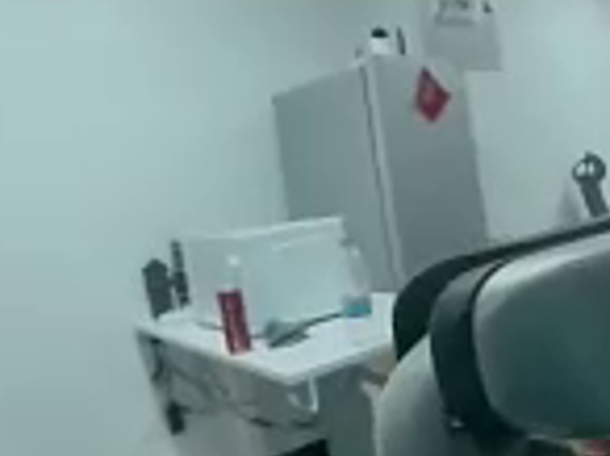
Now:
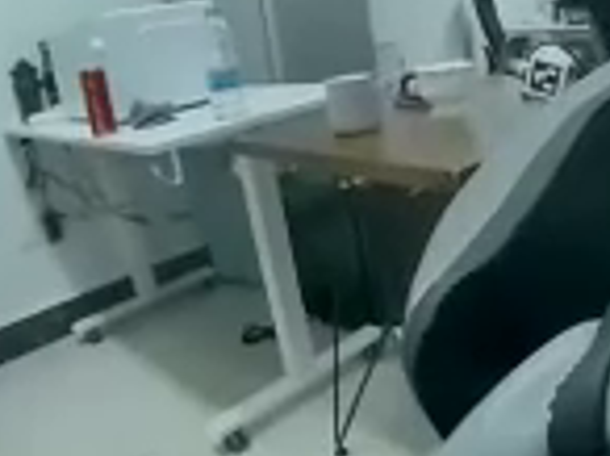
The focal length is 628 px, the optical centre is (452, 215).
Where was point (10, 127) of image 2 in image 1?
[140, 324]
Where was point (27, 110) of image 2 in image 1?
[157, 309]
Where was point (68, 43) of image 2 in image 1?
[202, 251]
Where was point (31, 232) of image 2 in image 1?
[154, 423]
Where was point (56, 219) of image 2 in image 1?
[178, 412]
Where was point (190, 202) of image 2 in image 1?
[316, 416]
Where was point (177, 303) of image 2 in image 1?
out of view
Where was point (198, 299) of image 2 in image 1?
out of view
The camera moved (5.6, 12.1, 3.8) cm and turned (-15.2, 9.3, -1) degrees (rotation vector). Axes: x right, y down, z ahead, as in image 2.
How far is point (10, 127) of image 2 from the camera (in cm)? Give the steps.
Same point in image 1: (140, 324)
Lens distortion: too large to triangulate
Depth ≈ 174.3 cm
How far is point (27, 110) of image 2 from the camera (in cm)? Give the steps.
Same point in image 1: (157, 309)
Lens distortion: too large to triangulate
Depth ≈ 184.1 cm
